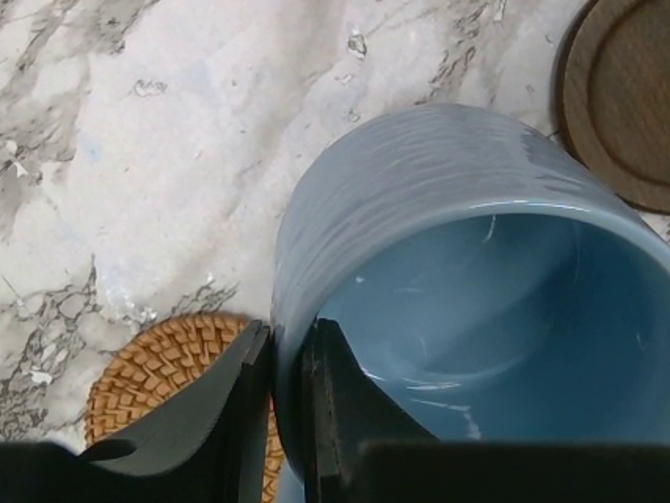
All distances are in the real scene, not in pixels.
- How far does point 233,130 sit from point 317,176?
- Somewhere around 5.6 centimeters.
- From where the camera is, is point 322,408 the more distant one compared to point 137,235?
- no
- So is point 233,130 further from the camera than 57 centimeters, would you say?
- no
